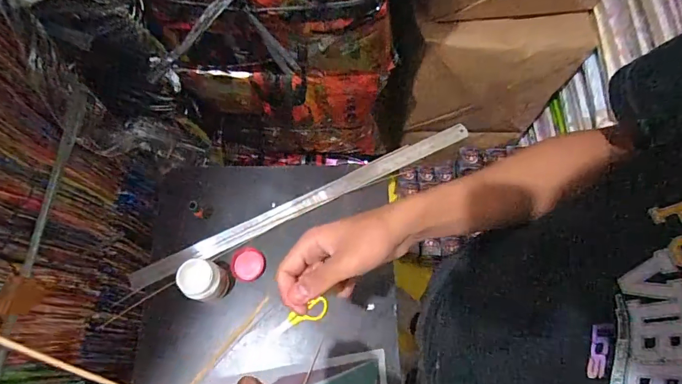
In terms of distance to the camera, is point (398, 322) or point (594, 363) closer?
point (594, 363)

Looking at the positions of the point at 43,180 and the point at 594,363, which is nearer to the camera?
the point at 594,363

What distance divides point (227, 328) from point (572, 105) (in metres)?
0.923

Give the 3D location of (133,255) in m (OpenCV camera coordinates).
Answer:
(-0.397, 0.121, 0.772)

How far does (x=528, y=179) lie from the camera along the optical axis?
1.299 ft

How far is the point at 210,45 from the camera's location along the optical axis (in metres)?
0.675

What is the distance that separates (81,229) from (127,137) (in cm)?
19.5

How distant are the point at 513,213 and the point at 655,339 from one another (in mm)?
205

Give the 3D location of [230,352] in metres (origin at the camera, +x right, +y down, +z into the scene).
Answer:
(-0.169, 0.244, 0.616)

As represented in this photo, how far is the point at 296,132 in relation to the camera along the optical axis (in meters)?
0.951

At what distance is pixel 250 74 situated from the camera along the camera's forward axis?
0.765m

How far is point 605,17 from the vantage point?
0.853 metres

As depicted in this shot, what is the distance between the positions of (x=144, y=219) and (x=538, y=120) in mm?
1040

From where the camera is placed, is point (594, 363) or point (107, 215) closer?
point (594, 363)

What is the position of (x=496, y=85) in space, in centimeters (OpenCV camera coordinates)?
(37.6, -25.8, 97.8)

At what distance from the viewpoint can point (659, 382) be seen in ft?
0.614

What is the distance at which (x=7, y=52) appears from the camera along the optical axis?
0.500 meters

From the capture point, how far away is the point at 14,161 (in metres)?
0.518

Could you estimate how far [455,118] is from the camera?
3.603 ft

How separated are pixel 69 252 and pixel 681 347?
0.718m

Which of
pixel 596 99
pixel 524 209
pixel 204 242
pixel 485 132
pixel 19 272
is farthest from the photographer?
pixel 485 132

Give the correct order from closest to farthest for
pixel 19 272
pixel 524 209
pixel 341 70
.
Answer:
pixel 524 209 < pixel 19 272 < pixel 341 70

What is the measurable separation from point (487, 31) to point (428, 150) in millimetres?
352
